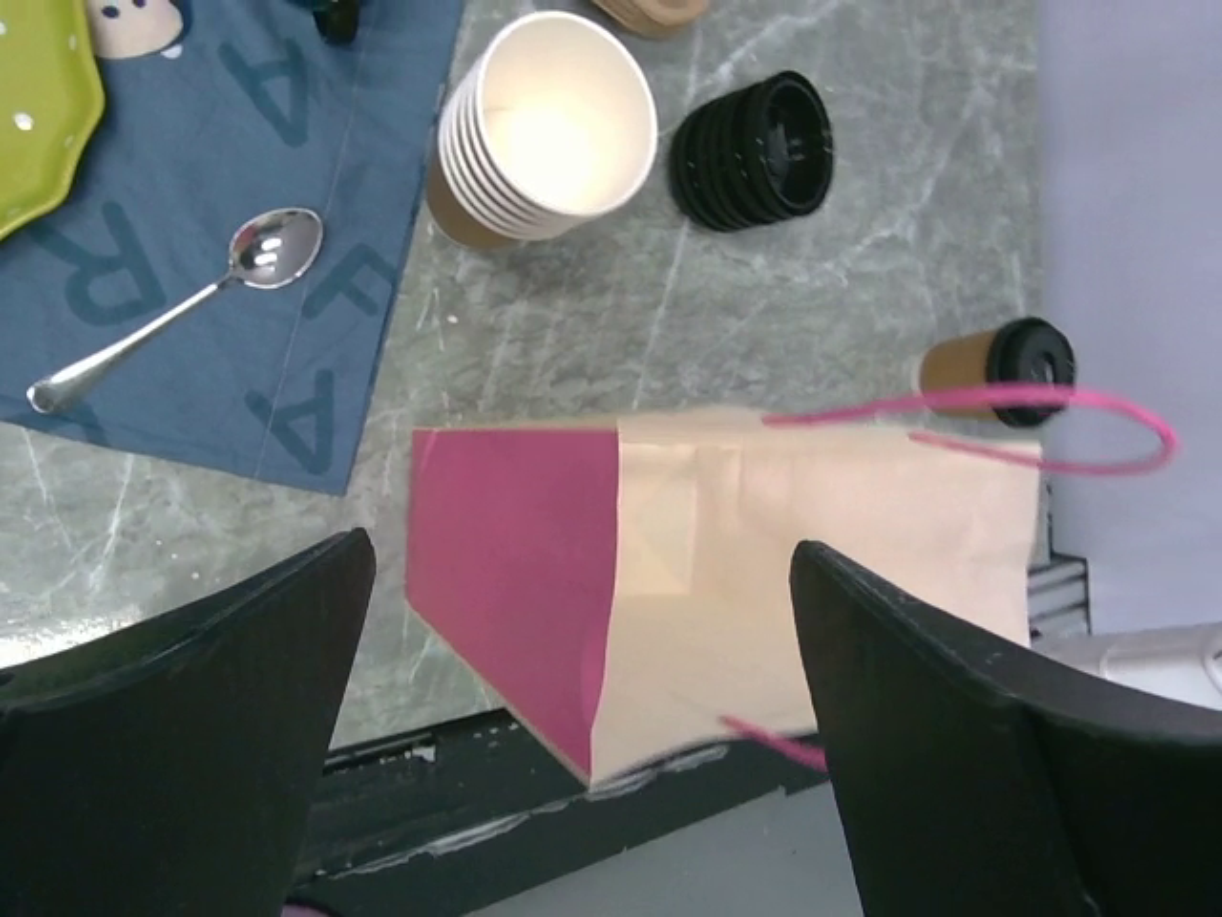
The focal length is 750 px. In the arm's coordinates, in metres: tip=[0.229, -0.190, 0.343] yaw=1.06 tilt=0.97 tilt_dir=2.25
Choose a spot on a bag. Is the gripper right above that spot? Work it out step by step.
Bag: at (600, 562)
Where the gripper would land: (335, 483)
Error right in the image ≈ 0.041 m
Error up in the image ≈ -0.014 m
Image right, in the arm's axes = (cos(yaw), sin(yaw)) = (cos(1.06), sin(1.06)) = (0.489, 0.872)
Image up, in the arm's axes = (-sin(yaw), cos(yaw)) = (-0.872, 0.489)
Move = error right × image right + error up × image up = 0.041 × (0.489, 0.872) + (-0.014) × (-0.872, 0.489) = (0.032, 0.029) m
Target = tip + move = (0.229, -0.190) + (0.032, 0.029) = (0.261, -0.161) m
Distance to move = √(0.032² + 0.029²) = 0.043 m
Lined up (within 0.02 m)? 0.043 ≥ 0.02, so no
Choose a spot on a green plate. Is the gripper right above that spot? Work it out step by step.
Green plate: at (52, 100)
Where the gripper would land: (335, 483)
Error right in the image ≈ -0.135 m
Error up in the image ≈ 0.189 m
Image right, in the arm's axes = (cos(yaw), sin(yaw)) = (cos(1.06), sin(1.06)) = (0.489, 0.872)
Image up, in the arm's axes = (-sin(yaw), cos(yaw)) = (-0.872, 0.489)
Move = error right × image right + error up × image up = -0.135 × (0.489, 0.872) + 0.189 × (-0.872, 0.489) = (-0.231, -0.025) m
Target = tip + move = (0.229, -0.190) + (-0.231, -0.025) = (-0.002, -0.215) m
Distance to move = √((-0.231)² + (-0.025)²) = 0.232 m
Lined up (within 0.02 m)? 0.232 ≥ 0.02, so no
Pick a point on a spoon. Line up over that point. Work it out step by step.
Spoon: at (273, 249)
Where the gripper would land: (335, 483)
Error right in the image ≈ -0.035 m
Error up in the image ≈ 0.128 m
Image right, in the arm's axes = (cos(yaw), sin(yaw)) = (cos(1.06), sin(1.06)) = (0.489, 0.872)
Image up, in the arm's axes = (-sin(yaw), cos(yaw)) = (-0.872, 0.489)
Move = error right × image right + error up × image up = -0.035 × (0.489, 0.872) + 0.128 × (-0.872, 0.489) = (-0.129, 0.032) m
Target = tip + move = (0.229, -0.190) + (-0.129, 0.032) = (0.100, -0.158) m
Distance to move = √((-0.129)² + 0.032²) = 0.133 m
Lined up to begin with (within 0.02 m)? 0.133 ≥ 0.02, so no
